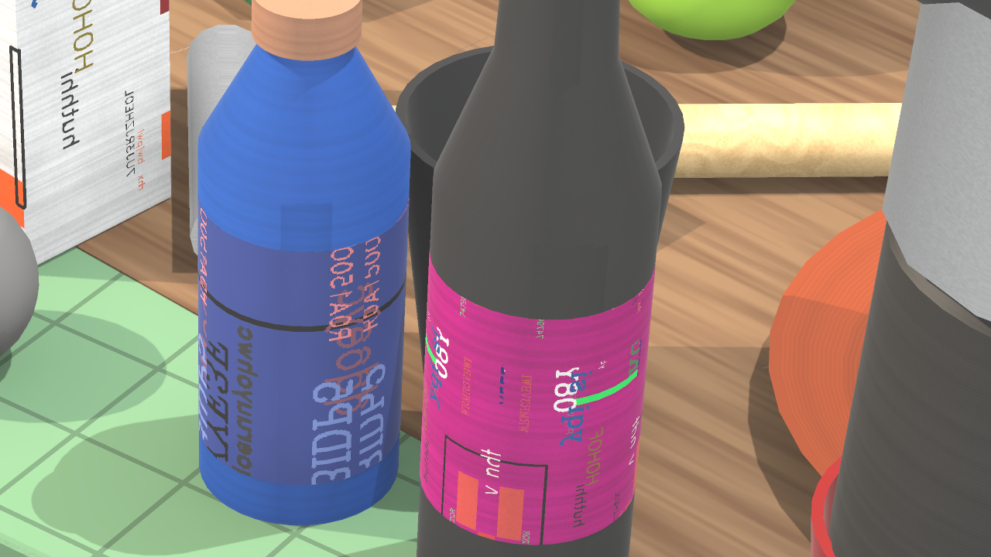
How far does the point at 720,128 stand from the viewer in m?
1.120

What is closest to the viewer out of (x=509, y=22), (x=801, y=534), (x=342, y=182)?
(x=509, y=22)

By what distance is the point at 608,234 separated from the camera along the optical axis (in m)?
0.859

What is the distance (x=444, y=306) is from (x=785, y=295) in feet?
0.644

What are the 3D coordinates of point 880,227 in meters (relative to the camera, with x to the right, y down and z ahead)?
(0.124, -0.017, 1.086)

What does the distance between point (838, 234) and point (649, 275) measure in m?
0.209

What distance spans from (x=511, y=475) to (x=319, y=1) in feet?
0.450

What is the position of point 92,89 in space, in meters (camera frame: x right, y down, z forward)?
(-0.127, -0.060, 1.059)

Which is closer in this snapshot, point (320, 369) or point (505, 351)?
point (505, 351)

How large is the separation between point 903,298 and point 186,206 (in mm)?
644

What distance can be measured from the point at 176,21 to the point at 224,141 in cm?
29.4

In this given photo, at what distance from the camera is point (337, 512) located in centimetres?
97.7

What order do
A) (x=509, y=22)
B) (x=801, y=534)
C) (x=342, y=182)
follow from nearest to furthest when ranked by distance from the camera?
(x=509, y=22) → (x=342, y=182) → (x=801, y=534)

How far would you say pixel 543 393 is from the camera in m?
0.882

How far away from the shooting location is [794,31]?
122.0 centimetres

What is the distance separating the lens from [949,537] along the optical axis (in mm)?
489

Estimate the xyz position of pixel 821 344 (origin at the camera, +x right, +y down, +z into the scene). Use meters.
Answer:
(0.100, 0.020, 1.036)

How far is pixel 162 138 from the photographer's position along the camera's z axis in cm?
109.5

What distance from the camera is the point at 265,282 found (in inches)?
36.56

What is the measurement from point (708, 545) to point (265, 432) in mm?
133

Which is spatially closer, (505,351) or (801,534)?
(505,351)

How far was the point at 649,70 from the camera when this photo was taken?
3.913 ft
